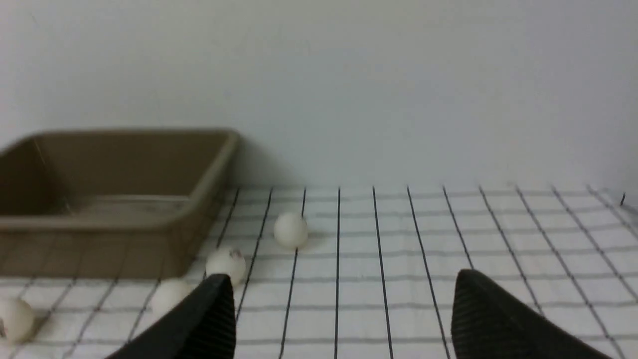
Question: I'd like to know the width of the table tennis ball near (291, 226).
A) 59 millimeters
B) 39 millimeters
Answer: B) 39 millimeters

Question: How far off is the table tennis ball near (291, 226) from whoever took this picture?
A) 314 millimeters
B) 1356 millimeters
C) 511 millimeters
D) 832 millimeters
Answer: C) 511 millimeters

